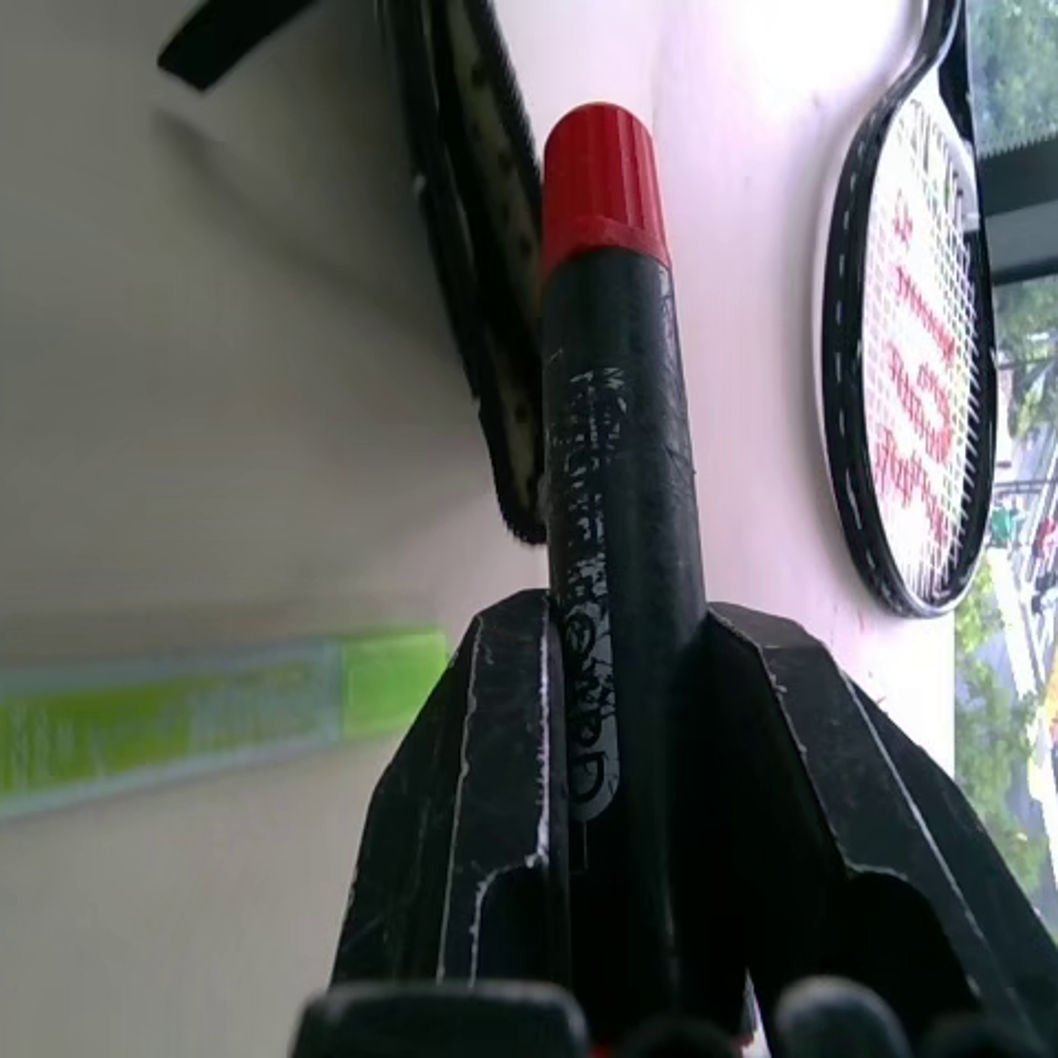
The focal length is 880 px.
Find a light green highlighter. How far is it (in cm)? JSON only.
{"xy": [31, 739], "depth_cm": 11.2}
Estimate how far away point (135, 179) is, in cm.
12.8
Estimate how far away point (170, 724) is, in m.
0.126
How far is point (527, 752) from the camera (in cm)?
6.4
